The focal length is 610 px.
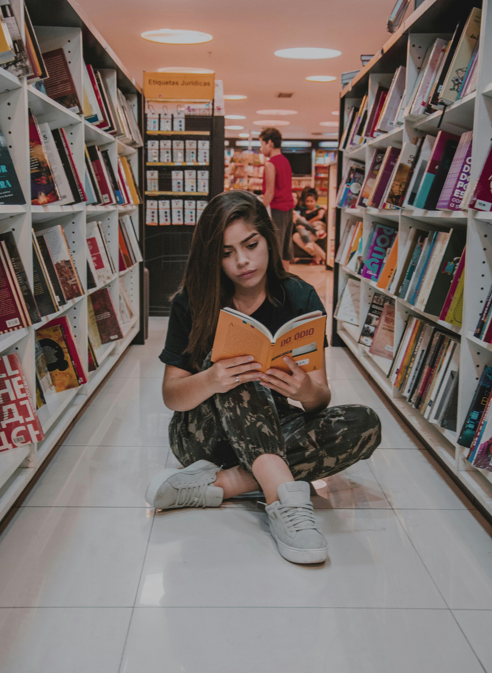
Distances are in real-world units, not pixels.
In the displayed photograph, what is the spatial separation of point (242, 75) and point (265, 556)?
24.6 feet

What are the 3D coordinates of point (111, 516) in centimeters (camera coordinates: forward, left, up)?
(174, 39, -52)

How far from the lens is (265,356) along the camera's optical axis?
1470mm

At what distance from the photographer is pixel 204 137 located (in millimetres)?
4957

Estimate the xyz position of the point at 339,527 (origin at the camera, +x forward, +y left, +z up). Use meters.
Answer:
(1.69, -0.26, -0.53)

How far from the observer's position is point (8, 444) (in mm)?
1670

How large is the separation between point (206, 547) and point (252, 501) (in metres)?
0.31

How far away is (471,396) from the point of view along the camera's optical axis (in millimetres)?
1821

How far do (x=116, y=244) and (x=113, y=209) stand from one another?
8.0 inches

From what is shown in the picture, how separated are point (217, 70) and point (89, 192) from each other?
5813 millimetres

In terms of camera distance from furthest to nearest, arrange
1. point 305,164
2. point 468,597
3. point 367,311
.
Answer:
point 305,164 → point 367,311 → point 468,597

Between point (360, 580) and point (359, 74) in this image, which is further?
point (359, 74)

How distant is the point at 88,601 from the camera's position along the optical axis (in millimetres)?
1339

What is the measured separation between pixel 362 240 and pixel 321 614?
2401mm

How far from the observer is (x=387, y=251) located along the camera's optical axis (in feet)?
10.3

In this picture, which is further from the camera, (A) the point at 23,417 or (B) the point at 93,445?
(B) the point at 93,445

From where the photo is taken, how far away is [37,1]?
197 centimetres

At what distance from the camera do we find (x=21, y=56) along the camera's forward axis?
1.61 metres

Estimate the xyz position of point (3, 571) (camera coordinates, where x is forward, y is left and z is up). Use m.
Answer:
(1.46, 0.58, -0.56)

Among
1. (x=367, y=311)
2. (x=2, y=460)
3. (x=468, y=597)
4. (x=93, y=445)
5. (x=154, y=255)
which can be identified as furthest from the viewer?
(x=154, y=255)

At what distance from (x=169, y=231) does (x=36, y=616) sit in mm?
4180

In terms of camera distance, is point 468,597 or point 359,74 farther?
point 359,74

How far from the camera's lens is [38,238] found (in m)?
2.09
